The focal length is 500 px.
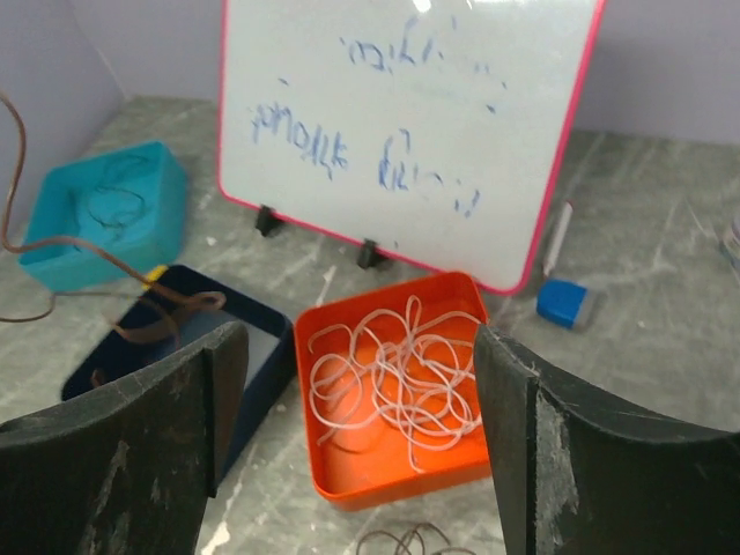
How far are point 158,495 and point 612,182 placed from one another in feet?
2.021

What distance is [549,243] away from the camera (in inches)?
21.94

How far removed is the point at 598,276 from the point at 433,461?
259 mm

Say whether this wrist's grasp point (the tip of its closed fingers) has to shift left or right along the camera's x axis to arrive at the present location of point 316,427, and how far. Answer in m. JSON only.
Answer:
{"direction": "left", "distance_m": 0.047}

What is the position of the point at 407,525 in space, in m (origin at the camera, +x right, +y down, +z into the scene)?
(0.033, 0.213, 0.430)

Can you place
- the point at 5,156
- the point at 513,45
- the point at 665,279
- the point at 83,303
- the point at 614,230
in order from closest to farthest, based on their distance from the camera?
the point at 513,45 < the point at 665,279 < the point at 614,230 < the point at 83,303 < the point at 5,156

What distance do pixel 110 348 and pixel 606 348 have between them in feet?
1.677

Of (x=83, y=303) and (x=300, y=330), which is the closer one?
(x=300, y=330)

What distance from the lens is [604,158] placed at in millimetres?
612

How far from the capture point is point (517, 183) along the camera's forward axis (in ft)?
1.501

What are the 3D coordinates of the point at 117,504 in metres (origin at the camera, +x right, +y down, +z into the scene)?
(-0.039, 0.035, 0.077)

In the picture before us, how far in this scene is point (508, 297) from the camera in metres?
0.532

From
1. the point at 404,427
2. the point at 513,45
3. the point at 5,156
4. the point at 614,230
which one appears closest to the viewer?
the point at 513,45

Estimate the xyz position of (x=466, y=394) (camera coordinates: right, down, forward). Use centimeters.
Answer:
(9.2, 11.1, 47.4)

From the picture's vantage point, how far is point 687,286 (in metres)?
0.501

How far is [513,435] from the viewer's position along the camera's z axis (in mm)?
104

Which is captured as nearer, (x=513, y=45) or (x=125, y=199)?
(x=513, y=45)

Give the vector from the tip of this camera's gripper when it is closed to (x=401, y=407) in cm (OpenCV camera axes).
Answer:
(3.3, 10.5, 32.5)

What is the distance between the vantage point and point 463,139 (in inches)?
18.67

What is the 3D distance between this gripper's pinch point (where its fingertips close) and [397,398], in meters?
0.353

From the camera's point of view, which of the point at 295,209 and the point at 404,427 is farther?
the point at 295,209

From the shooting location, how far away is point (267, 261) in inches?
24.45

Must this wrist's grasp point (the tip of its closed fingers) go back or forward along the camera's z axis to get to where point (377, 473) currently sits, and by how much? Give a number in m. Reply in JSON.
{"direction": "forward", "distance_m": 0.307}

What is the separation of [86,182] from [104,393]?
0.763m

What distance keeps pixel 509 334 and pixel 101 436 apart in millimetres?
473

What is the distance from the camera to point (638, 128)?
61.9 cm

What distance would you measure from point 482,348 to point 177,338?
51.6cm
